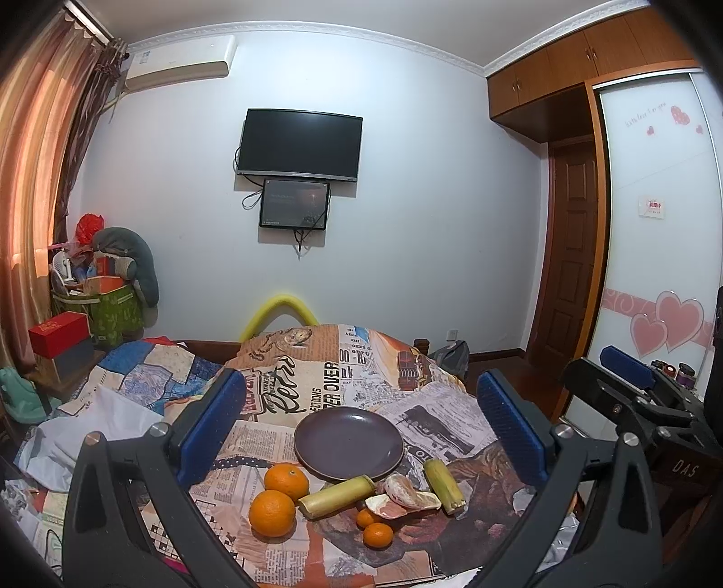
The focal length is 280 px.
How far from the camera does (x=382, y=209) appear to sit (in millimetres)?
1737

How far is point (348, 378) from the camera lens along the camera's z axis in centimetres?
74.7

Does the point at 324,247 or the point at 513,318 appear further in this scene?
the point at 513,318

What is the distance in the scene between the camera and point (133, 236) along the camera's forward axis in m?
1.233

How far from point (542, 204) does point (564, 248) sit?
1.596ft

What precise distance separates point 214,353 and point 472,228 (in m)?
1.859

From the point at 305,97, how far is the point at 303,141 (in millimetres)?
362

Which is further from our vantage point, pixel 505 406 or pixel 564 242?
pixel 564 242

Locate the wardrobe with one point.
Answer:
(655, 253)

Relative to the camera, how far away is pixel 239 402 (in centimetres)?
10.6

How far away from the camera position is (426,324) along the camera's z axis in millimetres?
2004

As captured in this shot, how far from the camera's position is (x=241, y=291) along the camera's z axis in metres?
1.618

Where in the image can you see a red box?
(59, 332)

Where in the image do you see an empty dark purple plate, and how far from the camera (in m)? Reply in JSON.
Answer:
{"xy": [348, 442], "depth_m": 0.450}

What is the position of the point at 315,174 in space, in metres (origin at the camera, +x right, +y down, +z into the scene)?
(-0.277, -0.688, 1.515)

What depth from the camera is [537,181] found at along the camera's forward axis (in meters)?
2.021

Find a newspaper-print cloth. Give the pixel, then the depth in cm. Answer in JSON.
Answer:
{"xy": [293, 389], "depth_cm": 66.0}

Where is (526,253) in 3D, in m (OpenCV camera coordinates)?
(1.441, -0.344, 2.129)

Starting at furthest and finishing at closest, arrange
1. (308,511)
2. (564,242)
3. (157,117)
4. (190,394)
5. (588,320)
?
(564,242)
(157,117)
(588,320)
(190,394)
(308,511)

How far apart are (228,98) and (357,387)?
6.023ft

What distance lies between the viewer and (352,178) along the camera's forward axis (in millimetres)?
1580
